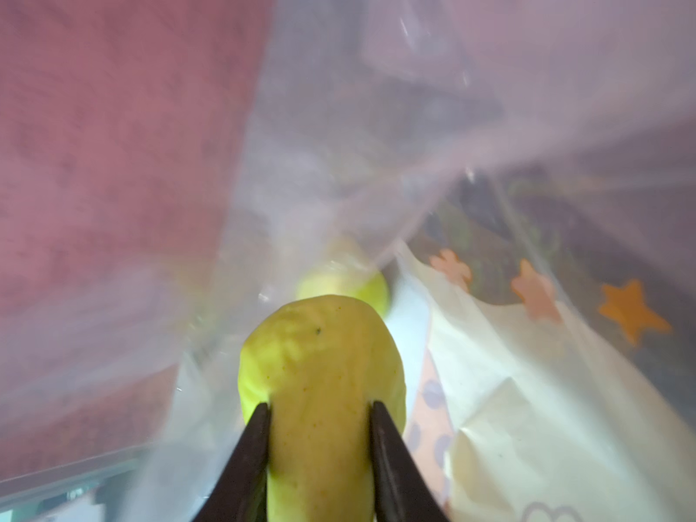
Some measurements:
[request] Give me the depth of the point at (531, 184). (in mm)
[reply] 194 mm.
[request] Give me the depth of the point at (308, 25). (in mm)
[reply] 386 mm.
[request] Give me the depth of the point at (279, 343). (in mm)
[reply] 93 mm.
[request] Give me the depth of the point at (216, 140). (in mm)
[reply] 509 mm.
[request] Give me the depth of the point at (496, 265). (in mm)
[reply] 203 mm.
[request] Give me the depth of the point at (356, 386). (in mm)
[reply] 87 mm.
